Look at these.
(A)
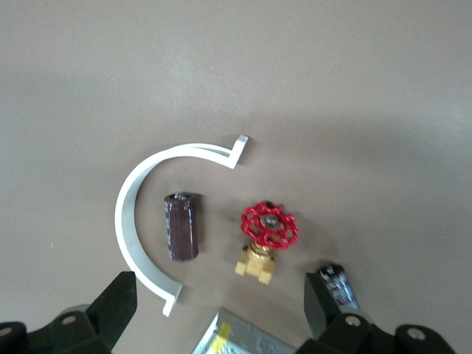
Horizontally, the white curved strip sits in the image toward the left.
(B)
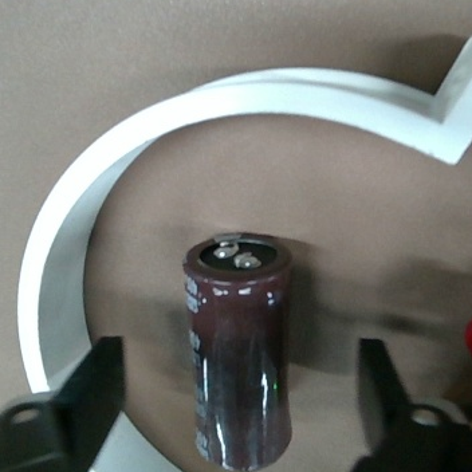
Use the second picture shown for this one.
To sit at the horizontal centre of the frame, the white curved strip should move left.
